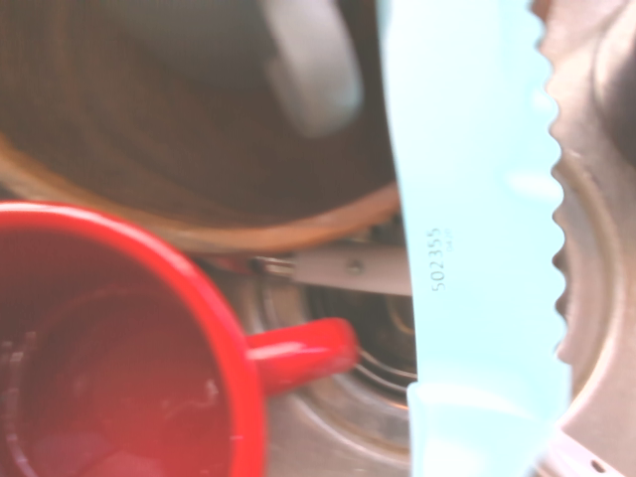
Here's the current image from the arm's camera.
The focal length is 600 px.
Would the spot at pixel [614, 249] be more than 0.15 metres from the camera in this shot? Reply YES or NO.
YES
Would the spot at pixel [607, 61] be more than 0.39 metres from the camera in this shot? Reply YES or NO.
NO
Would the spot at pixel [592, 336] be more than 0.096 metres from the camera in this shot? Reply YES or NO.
YES
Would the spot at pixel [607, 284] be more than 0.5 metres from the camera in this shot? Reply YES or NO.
NO
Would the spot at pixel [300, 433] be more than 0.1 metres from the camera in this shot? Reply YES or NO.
YES
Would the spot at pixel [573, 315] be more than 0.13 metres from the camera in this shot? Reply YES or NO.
YES
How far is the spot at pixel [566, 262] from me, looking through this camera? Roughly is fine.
0.22 metres or so.
